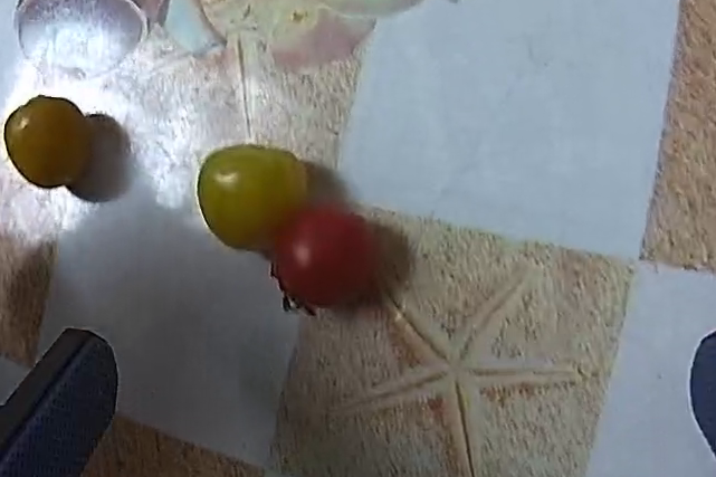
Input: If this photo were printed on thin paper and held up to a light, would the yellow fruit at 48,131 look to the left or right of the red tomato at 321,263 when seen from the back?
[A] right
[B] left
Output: [A]
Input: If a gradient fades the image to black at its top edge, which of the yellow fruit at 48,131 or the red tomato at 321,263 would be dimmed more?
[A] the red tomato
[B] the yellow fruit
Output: [B]
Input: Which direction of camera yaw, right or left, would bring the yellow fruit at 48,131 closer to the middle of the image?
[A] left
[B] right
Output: [A]
